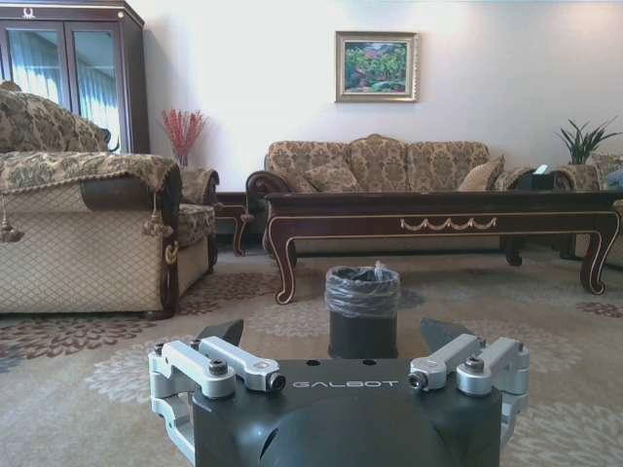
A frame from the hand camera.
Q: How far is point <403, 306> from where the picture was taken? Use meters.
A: Point <403, 306> lies at roughly 1.709 m from the camera.
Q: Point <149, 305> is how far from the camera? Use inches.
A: The distance from the camera to point <149, 305> is 60.1 in.
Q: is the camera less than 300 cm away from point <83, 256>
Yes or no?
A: yes
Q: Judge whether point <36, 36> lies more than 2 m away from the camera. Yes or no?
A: yes
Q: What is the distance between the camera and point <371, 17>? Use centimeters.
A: Point <371, 17> appears at a camera distance of 359.8 cm.
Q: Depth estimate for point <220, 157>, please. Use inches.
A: From where the picture was taken, point <220, 157> is about 146.1 in away.
